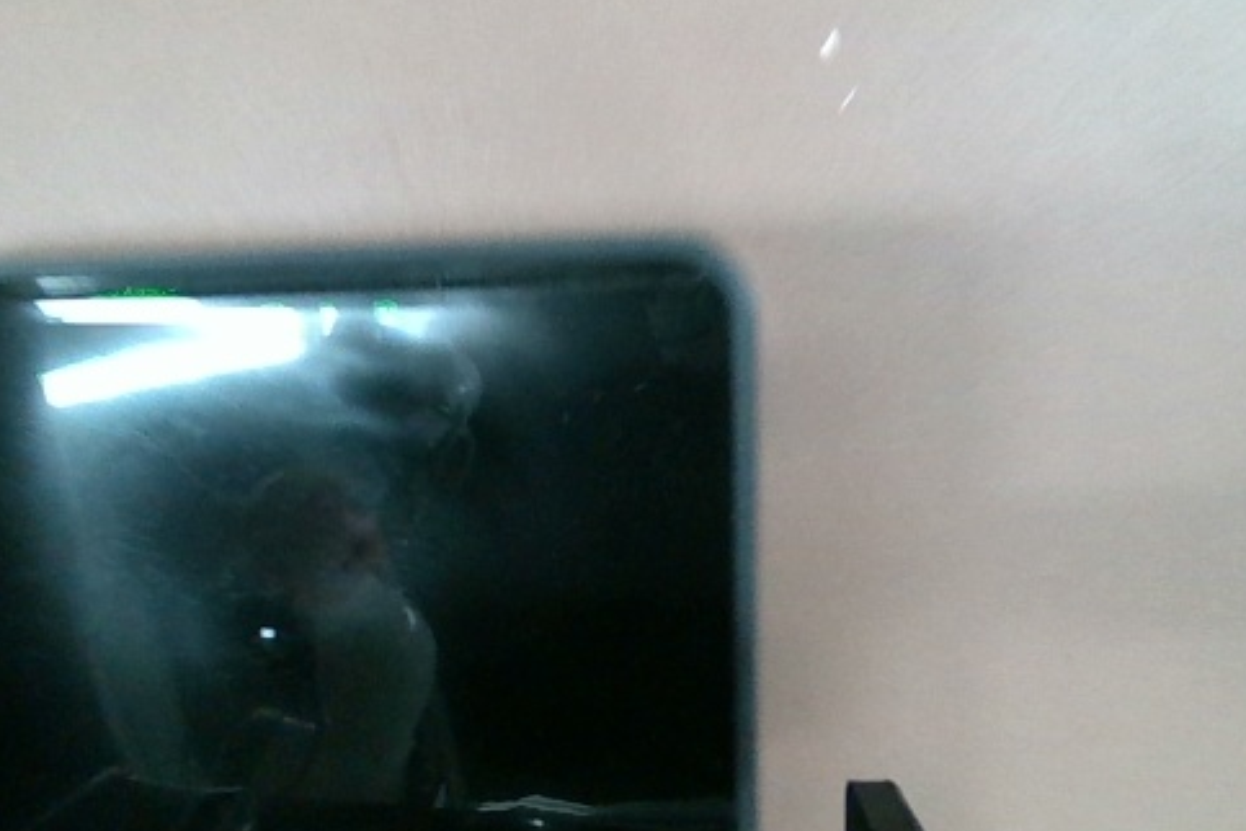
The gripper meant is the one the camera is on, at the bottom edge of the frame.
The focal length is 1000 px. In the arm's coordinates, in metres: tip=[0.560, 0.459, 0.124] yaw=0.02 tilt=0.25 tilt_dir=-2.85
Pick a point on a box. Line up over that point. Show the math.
Box: pixel (437, 594)
Spot straight below the gripper: (673, 588)
Offset right in the image ≈ -0.068 m
Offset up in the image ≈ -0.006 m
Image right, in the arm's axes = (cos(yaw), sin(yaw)) = (cos(0.02), sin(0.02)) = (1.000, 0.020)
Image up, in the arm's axes = (-sin(yaw), cos(yaw)) = (-0.020, 1.000)
Move = offset right × image right + offset up × image up = -0.068 × (1.000, 0.020) + (-0.006) × (-0.020, 1.000) = (-0.068, -0.007) m
New position = tip + move = (0.560, 0.459) + (-0.068, -0.007) = (0.492, 0.452) m
Distance to move = √((-0.068)² + (-0.007)²) = 0.068 m
Already lined up (within 0.02 m)? 0.068 ≥ 0.02, so no
